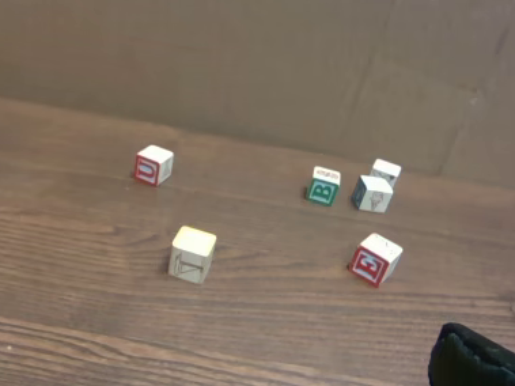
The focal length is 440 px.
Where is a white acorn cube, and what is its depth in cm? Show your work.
Location: (192, 242)
Edge pixels: (185, 279), (197, 230)
Size in the image = √((197 − 185)² + (279 − 230)²) = 50 px
Physical size ≈ 4.0 cm
Distance from the camera = focal length × physical size / size in the image = 440 × 4.0 / 50 = 35.2 cm
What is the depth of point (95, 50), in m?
0.611
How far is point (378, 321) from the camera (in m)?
0.351
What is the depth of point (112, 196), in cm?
44.6
